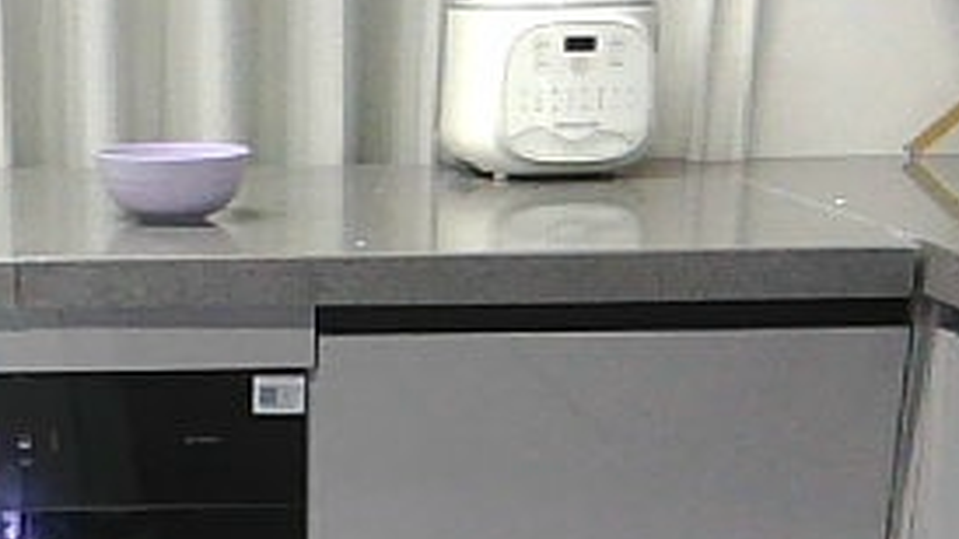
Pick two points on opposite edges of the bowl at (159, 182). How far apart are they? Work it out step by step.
Actual size ≈ 11.2 cm
Edge pixels: (103, 182), (239, 182)
Size in pixels = 239 − 103 = 136 px
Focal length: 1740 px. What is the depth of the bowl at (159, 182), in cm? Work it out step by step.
Distance = focal length × actual size ÷ size in pixels = 1740 × 11.2 ÷ 136 = 143.3 cm
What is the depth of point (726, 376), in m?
1.330
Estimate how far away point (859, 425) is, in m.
1.345
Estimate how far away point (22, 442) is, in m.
1.334
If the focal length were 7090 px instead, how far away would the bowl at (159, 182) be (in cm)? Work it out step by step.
Distance = focal length × actual size ÷ size in pixels = 7090 × 11.2 ÷ 136 = 583.9 cm
